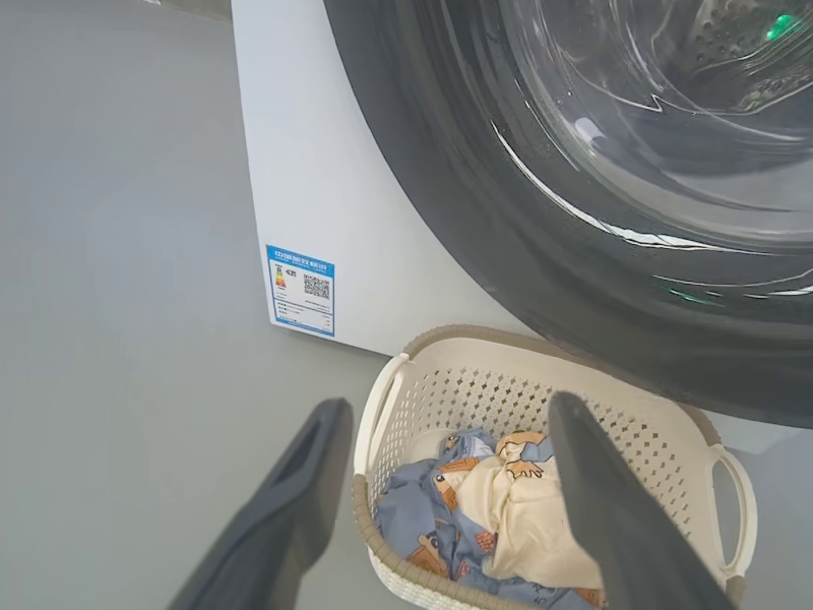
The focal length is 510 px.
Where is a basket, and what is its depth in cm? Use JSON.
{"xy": [477, 376], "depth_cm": 47.8}
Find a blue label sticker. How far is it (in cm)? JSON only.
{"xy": [300, 275], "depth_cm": 47.4}
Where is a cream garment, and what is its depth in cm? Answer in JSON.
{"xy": [508, 491], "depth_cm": 40.9}
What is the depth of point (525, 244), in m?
0.359
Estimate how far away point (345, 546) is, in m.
0.434
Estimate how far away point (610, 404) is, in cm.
47.3
